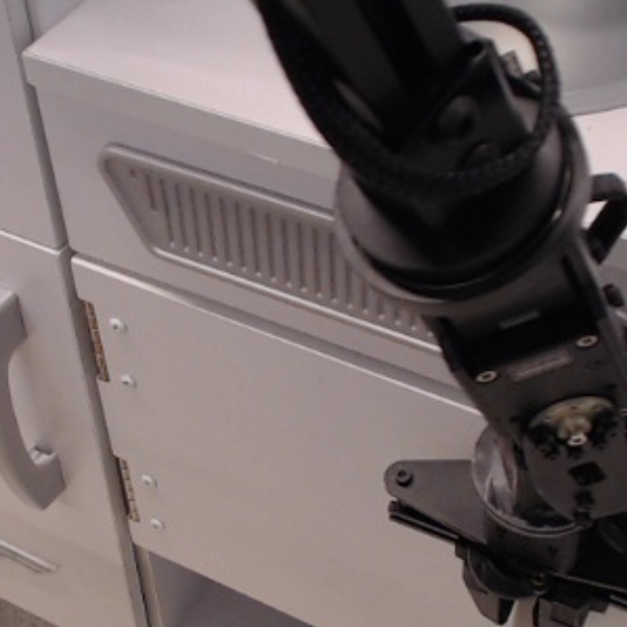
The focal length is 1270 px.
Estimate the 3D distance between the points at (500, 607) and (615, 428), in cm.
15.6
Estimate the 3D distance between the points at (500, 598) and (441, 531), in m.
0.032
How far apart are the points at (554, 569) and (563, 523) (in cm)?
4.5
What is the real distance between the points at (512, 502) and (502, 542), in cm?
3.9
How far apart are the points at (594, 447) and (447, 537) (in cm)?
12.9
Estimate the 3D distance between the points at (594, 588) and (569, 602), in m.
0.009
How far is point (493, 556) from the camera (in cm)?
41.1
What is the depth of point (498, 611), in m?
0.437
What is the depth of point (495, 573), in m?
0.409
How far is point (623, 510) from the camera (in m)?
0.336
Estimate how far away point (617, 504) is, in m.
0.332
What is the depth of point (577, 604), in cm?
39.9
